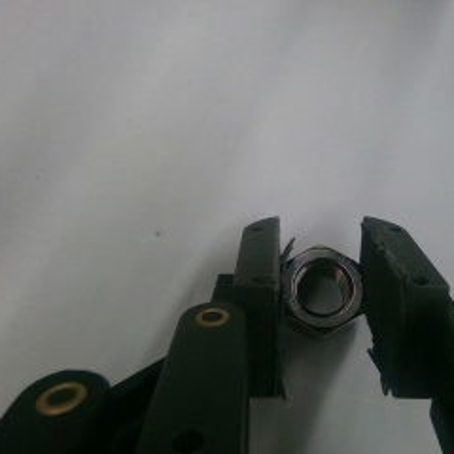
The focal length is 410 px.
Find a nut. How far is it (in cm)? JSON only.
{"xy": [320, 271], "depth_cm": 9.4}
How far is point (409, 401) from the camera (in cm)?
11.0
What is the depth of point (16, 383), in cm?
9.4
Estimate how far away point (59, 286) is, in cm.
10.4
